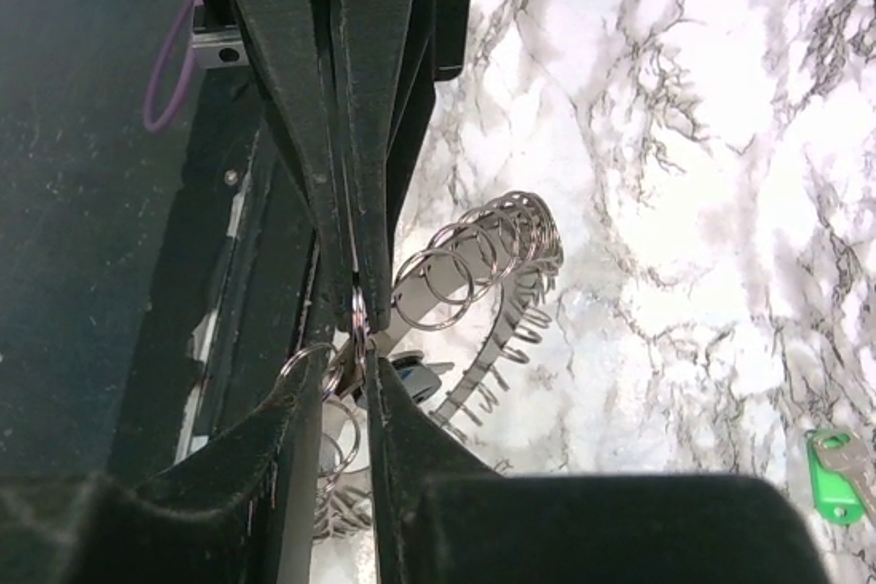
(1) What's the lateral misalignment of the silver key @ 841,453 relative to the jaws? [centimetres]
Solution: right: 26 centimeters
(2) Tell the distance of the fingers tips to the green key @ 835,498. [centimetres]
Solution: roughly 33 centimeters
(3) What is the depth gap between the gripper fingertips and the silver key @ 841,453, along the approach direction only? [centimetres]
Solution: roughly 7 centimeters
